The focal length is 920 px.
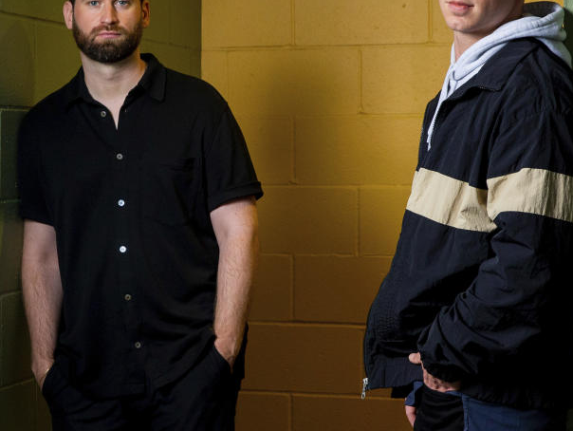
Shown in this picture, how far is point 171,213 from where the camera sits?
7.86 ft

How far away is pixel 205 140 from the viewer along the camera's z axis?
8.05 ft

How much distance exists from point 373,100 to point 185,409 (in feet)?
4.85

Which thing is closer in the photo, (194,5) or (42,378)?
(42,378)

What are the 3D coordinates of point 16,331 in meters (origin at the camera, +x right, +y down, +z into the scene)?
(-0.74, 0.32, 2.58)

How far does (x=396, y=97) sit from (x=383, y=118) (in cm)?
9

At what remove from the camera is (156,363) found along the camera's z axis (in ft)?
7.82

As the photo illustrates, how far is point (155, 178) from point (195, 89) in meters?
0.28

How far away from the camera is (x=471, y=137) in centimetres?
167

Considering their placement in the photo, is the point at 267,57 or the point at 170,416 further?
the point at 267,57

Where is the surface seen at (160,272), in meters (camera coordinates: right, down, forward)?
(-0.32, 0.15, 2.40)

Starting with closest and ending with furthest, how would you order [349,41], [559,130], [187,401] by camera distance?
[559,130] < [187,401] < [349,41]

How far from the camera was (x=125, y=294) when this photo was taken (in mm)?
2388

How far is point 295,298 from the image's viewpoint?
11.5ft

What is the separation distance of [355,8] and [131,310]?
155cm

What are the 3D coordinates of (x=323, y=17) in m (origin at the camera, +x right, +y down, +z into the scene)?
(0.14, -0.73, 3.40)

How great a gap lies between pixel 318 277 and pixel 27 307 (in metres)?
1.27

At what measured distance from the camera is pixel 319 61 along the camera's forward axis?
341 centimetres

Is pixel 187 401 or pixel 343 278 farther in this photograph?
pixel 343 278

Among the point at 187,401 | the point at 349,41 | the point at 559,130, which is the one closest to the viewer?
the point at 559,130

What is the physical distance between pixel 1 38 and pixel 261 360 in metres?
1.63

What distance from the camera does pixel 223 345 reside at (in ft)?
7.92

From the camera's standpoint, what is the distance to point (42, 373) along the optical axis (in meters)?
2.45
